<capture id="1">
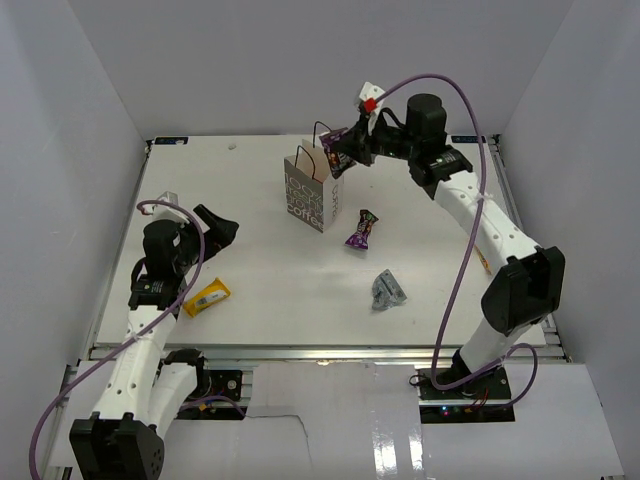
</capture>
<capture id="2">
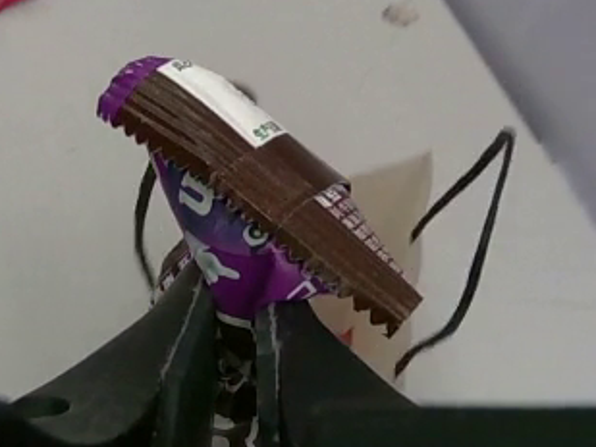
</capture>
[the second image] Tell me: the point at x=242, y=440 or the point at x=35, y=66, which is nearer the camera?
the point at x=242, y=440
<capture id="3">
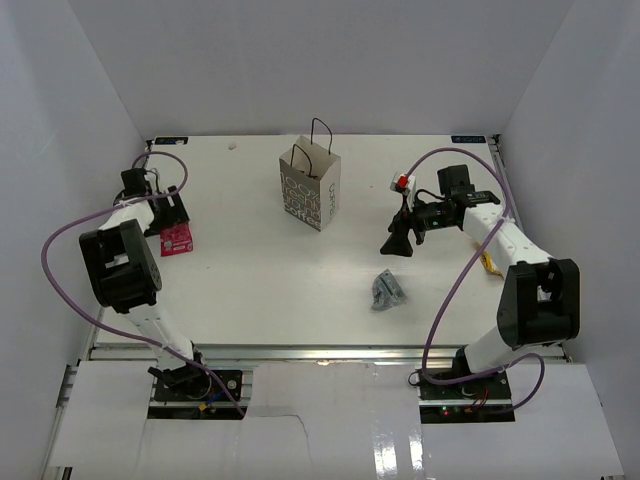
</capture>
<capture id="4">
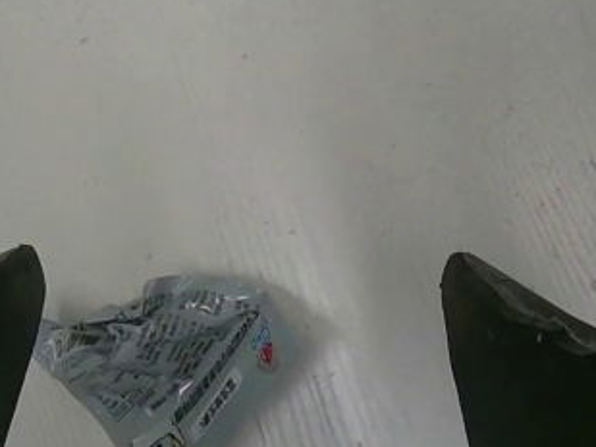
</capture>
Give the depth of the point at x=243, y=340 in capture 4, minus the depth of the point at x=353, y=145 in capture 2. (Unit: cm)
-31.6 centimeters
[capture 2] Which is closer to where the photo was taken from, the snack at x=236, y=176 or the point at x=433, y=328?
the snack at x=236, y=176
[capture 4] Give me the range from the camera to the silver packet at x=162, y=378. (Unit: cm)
27.7 centimeters
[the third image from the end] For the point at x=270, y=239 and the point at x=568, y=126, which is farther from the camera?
the point at x=568, y=126
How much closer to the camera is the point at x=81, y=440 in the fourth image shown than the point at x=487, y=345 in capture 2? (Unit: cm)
22.6 centimeters
